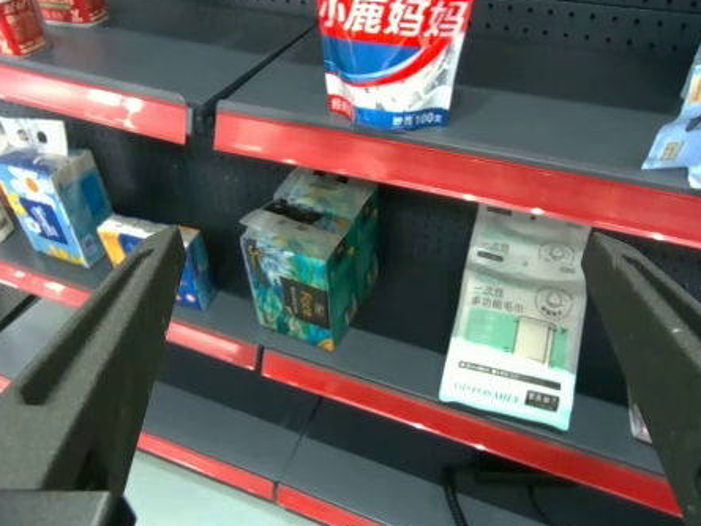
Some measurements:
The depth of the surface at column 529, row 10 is 24.5 inches.
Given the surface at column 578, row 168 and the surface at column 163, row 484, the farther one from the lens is the surface at column 163, row 484.
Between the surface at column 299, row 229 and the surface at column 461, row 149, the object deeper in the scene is the surface at column 299, row 229.
